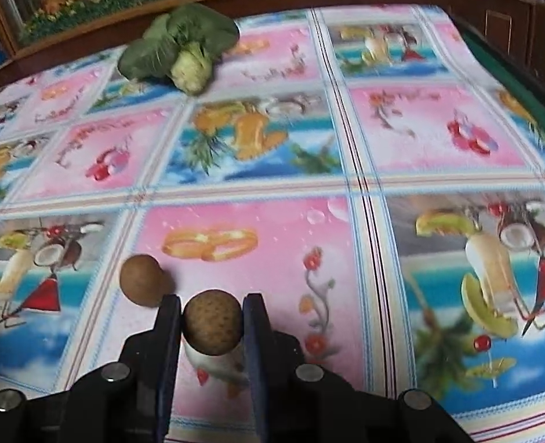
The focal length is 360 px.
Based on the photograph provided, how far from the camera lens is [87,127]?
0.329m

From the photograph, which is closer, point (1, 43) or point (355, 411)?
point (355, 411)

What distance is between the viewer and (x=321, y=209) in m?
0.203

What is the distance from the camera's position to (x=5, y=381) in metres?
0.136

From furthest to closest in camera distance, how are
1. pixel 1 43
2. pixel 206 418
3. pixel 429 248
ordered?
1. pixel 1 43
2. pixel 429 248
3. pixel 206 418

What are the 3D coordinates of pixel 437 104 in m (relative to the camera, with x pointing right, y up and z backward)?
(0.147, 0.098, -0.276)

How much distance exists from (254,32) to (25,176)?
0.322 metres

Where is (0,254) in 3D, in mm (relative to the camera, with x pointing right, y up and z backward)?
(-197, -26, -206)

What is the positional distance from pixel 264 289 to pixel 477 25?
4.415 ft

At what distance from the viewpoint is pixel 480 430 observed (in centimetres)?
10.7

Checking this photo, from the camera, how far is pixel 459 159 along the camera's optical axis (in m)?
0.222

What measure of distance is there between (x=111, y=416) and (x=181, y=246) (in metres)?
0.136

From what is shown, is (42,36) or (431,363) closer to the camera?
(431,363)

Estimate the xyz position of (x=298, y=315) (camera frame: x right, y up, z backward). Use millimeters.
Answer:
(13, -42, -159)

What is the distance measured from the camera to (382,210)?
19.7 cm

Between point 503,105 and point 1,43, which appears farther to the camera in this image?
point 1,43

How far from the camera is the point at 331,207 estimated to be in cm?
20.3

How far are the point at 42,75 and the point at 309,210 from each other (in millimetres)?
561

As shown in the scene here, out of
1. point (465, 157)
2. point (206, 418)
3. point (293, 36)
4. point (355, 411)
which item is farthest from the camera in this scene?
point (293, 36)

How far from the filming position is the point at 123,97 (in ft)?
1.222

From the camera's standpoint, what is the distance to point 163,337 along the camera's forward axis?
92mm

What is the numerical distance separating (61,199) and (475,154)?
31.4 cm

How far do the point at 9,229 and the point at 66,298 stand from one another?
4.26 inches
